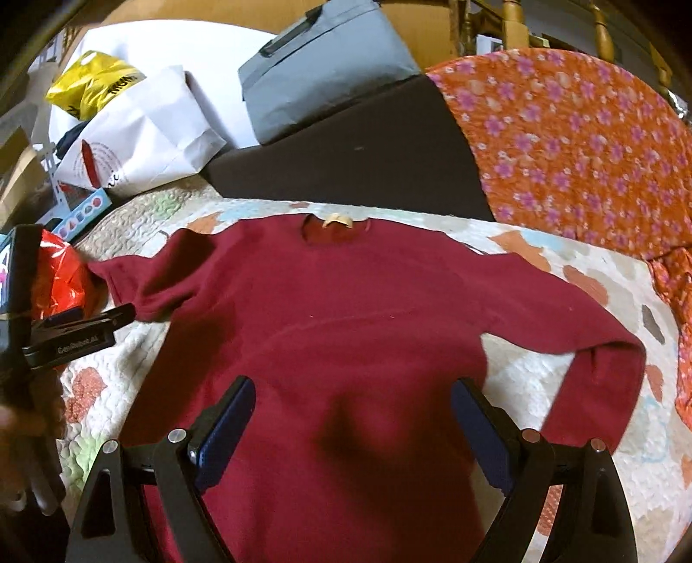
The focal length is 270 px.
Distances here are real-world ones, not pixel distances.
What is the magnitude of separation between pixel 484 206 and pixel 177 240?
0.482m

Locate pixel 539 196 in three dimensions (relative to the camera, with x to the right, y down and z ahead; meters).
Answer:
(0.328, -0.188, 0.343)

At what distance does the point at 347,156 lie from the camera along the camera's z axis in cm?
40.3

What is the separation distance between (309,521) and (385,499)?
0.171 ft

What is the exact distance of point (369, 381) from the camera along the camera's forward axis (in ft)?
0.679

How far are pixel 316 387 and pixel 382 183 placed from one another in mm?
353

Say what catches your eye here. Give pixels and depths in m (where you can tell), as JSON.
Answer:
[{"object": "dark red long-sleeved sweater", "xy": [346, 329], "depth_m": 0.240}, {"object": "patterned quilt", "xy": [541, 381], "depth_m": 0.199}, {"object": "orange flowered cloth", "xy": [584, 152]}]

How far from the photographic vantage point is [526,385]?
0.653 feet

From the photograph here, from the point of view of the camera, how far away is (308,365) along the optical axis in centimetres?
22.3

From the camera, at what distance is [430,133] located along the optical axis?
1.105 feet

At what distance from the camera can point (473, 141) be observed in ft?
1.055

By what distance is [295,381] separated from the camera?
8.41 inches

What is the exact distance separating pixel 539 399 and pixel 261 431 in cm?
24.3

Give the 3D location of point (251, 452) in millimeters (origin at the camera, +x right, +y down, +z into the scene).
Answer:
(-72, 110, 172)

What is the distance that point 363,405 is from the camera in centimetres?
19.3

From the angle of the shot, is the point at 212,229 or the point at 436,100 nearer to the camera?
the point at 436,100

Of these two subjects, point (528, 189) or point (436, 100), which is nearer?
point (436, 100)
